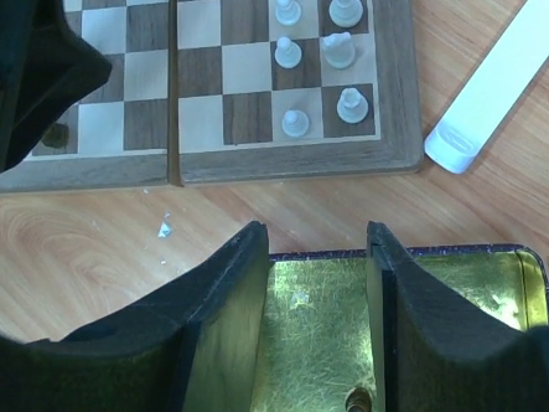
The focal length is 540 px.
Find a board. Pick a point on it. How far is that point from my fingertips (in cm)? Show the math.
Where the fingertips would meet: pixel (315, 236), depth ~ 14.9 cm
Board: pixel (238, 93), depth ~ 32.0 cm
Forward = object depth - fingertip depth = 32.0 - 14.9 = 17.1 cm
Right of the fingertips ~ -5.3 cm
Down from the fingertips ~ -6.3 cm
Distance = sqrt(forward**2 + right**2 + down**2) = sqrt(17.1**2 + (-5.3)**2 + (-6.3)**2) = 19.0 cm
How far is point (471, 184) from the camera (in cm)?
32.6
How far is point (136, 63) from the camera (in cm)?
32.9
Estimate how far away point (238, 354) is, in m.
0.105
